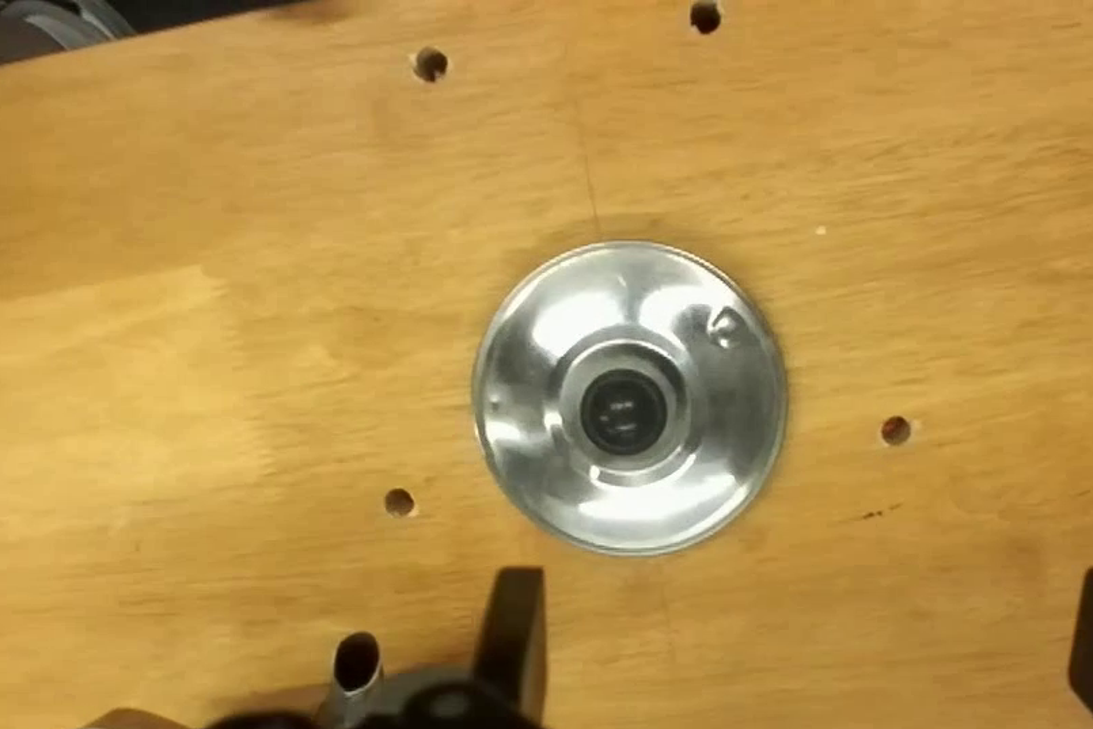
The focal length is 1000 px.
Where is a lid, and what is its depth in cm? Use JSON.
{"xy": [627, 371], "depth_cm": 28.2}
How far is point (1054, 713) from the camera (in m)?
0.31
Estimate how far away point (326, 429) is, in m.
0.31
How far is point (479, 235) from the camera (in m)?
0.29
